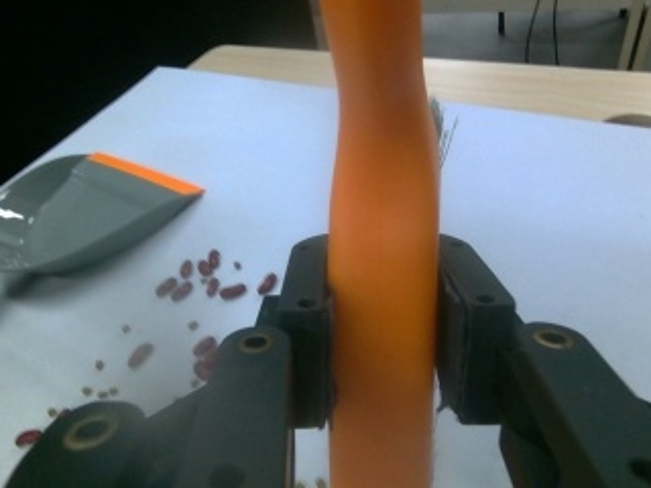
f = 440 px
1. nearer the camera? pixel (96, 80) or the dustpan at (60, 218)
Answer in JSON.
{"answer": "dustpan at (60, 218)"}
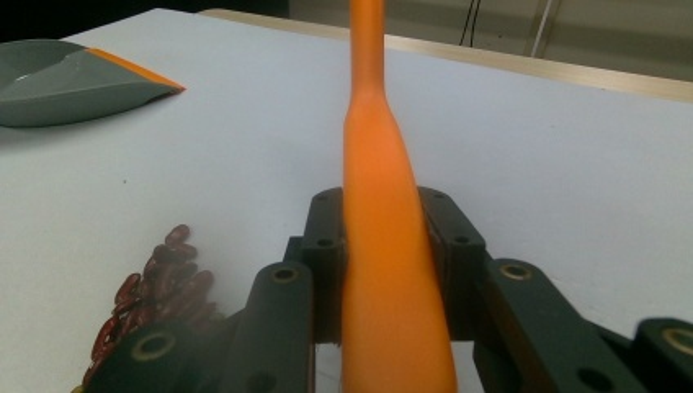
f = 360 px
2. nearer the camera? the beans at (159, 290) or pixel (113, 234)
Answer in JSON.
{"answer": "beans at (159, 290)"}
